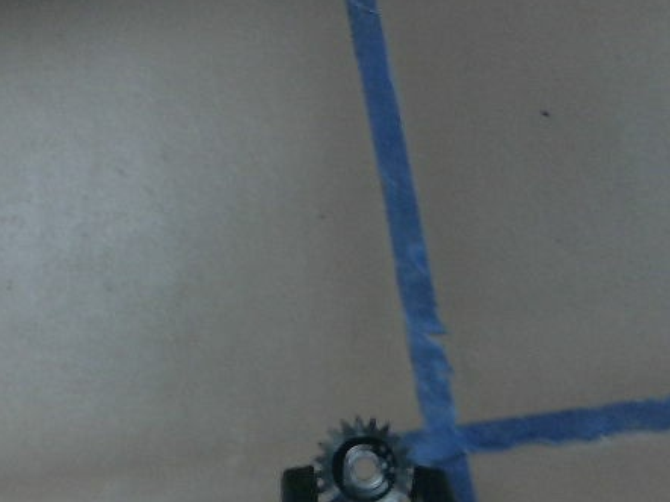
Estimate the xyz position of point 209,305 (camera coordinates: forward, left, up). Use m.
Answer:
(0.208, 0.037, -0.016)

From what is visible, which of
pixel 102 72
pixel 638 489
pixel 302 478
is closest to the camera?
pixel 302 478

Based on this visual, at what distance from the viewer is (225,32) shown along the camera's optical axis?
0.756 feet

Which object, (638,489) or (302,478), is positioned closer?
(302,478)

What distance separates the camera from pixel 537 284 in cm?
20.9

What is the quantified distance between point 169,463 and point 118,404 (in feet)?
0.074

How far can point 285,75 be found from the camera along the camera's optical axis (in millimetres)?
227

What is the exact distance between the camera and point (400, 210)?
215 millimetres

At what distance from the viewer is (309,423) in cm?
19.9

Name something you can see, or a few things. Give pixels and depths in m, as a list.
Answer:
- bearing gear [363, 467]: 0.165 m

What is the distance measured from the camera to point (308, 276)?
0.688 ft

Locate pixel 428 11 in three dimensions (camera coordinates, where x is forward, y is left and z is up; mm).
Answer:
(232, -31, 79)

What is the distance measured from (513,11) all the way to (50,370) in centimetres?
18.4

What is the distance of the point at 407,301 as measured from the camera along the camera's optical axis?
208mm

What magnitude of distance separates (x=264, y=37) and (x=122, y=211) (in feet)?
0.241

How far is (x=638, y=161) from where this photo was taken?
8.61 inches

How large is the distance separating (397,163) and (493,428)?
8.4cm

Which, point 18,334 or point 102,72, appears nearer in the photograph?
point 18,334
